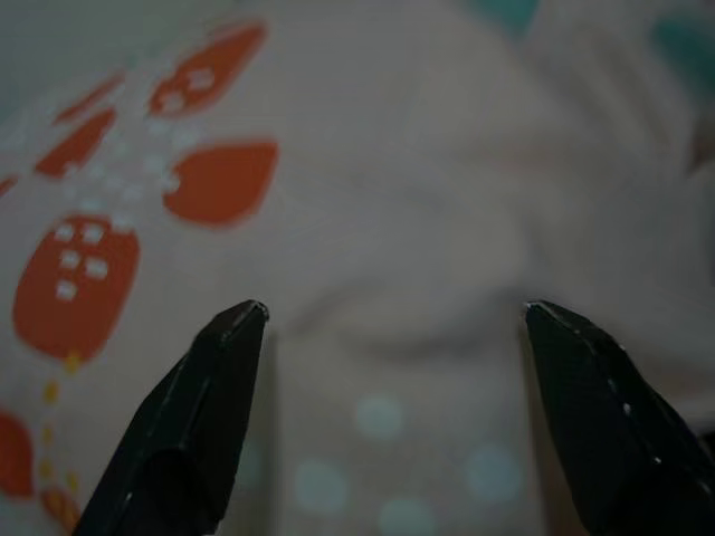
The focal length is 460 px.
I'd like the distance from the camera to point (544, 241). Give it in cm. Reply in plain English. Maybe 11.9 centimetres.
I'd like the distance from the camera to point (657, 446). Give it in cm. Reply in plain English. Maybe 6.7 centimetres.
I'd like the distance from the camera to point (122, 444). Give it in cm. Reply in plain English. Maybe 6.9 centimetres.
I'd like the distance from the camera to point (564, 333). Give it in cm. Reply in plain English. Maybe 9.1 centimetres.
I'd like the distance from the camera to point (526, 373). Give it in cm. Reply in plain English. Maybe 11.1 centimetres.
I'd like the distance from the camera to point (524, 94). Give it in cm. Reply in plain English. Maybe 14.4 centimetres.
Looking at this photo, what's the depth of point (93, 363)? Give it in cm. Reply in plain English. About 14.4 centimetres from the camera.
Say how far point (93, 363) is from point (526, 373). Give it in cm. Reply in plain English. Around 13.0 centimetres.
